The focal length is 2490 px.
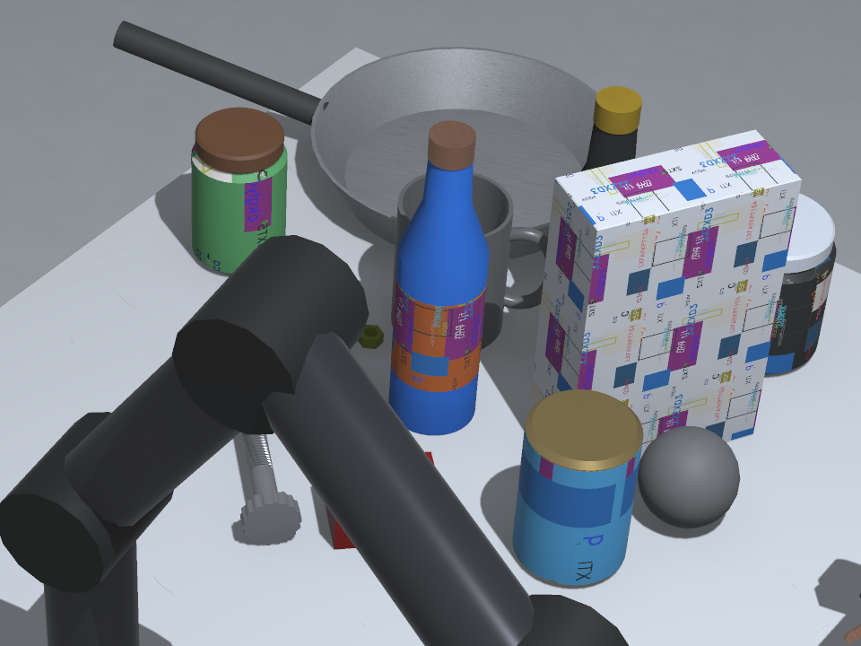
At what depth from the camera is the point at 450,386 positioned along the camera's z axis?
5.478ft

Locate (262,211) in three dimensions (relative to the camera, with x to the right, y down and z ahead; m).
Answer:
(-0.120, -0.080, 1.777)

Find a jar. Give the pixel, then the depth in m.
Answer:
(237,186), 1.756 m

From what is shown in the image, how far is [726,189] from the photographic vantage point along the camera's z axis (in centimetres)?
156.0

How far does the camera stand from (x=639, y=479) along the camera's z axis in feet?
5.329

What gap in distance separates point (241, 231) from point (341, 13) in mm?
1883

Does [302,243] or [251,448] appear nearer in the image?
[302,243]

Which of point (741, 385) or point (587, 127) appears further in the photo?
point (587, 127)

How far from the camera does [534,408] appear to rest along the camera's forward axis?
1.560 meters

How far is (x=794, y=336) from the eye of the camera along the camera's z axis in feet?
5.702

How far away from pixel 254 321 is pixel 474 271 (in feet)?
1.519

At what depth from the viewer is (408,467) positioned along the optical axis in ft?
3.787

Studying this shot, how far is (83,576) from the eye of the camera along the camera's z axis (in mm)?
1331

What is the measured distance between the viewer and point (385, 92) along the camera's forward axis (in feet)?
6.431

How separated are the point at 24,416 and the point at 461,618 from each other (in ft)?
2.098

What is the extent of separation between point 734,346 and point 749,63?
6.544 ft

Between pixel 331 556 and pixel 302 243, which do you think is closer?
pixel 302 243

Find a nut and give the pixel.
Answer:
(372, 340)

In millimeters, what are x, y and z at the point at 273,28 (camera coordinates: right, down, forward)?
(-225, -424, 3587)
